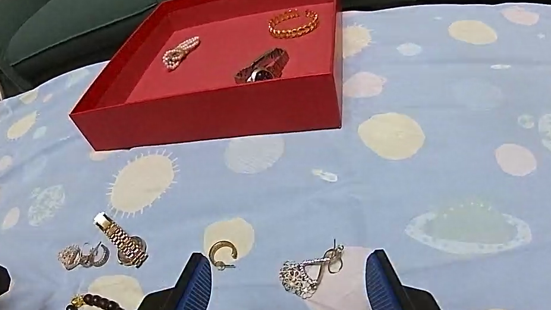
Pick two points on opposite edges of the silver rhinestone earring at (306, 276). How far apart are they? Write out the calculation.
Physical size ≈ 3.5 cm
Opposite edges: (283, 286), (343, 262)
Size in pixels = √((343 − 283)² + (286 − 262)²) = 65 px
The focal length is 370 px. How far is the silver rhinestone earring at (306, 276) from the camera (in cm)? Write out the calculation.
Distance from the camera = focal length × physical size / size in pixels = 370 × 3.5 / 65 = 19.9 cm
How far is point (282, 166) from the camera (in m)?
0.256
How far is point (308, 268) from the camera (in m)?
0.198
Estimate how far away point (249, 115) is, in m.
0.269
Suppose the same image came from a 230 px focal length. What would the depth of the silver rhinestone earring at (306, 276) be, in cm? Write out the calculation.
Distance from the camera = focal length × physical size / size in pixels = 230 × 3.5 / 65 = 12.4 cm
